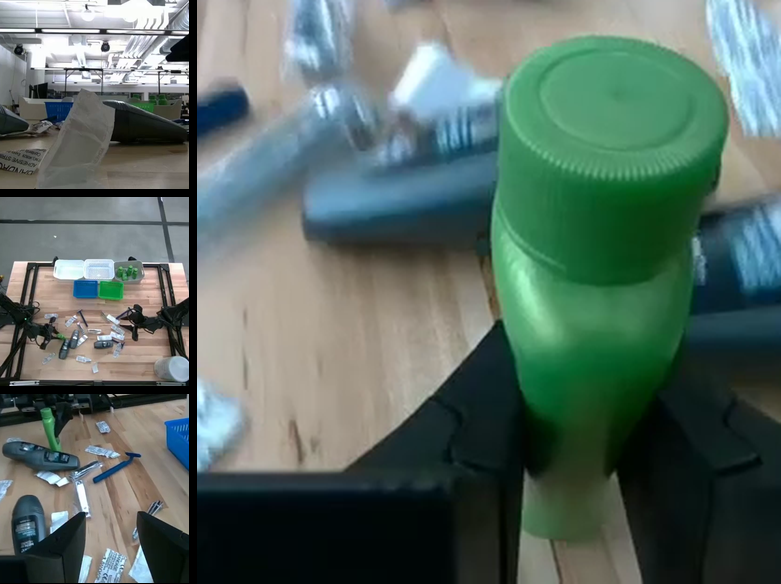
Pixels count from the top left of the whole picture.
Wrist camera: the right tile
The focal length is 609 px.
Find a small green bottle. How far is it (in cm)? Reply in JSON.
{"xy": [597, 239], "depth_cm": 5.9}
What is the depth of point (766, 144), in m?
0.215
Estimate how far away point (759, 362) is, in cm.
13.4
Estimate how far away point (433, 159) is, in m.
0.156
